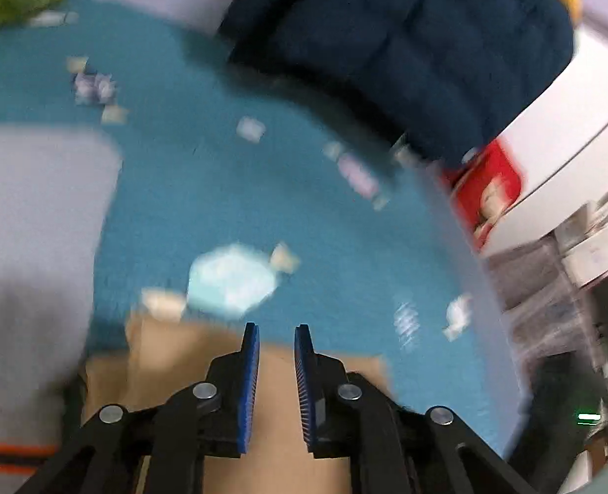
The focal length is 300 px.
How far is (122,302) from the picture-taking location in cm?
19.6

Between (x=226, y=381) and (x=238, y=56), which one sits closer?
(x=226, y=381)

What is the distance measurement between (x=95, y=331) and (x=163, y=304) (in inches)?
2.42

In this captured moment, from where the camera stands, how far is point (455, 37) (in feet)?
1.306

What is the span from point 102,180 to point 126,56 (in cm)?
36.1

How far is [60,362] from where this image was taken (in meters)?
0.124

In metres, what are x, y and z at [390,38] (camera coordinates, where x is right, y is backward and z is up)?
(0.159, -0.425, 0.362)

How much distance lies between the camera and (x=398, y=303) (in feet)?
1.472

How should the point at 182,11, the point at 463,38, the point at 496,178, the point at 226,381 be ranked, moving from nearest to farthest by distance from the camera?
the point at 226,381 → the point at 463,38 → the point at 182,11 → the point at 496,178

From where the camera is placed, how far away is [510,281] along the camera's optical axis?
60.7 cm

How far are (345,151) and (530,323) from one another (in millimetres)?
571

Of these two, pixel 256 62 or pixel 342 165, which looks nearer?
pixel 256 62

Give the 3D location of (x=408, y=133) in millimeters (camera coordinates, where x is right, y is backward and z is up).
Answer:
(207, -542, 222)

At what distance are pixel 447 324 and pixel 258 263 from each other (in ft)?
1.348

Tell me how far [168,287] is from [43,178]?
135 millimetres

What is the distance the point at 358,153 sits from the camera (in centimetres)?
71.3

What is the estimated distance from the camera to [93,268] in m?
0.194

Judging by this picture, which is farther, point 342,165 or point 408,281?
point 342,165

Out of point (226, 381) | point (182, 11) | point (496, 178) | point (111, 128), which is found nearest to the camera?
point (226, 381)

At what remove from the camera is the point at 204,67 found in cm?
50.3

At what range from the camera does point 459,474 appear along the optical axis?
4.4cm

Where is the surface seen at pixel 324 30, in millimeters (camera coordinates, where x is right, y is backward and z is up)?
(38, -370, 323)

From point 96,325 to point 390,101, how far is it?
22.09 inches
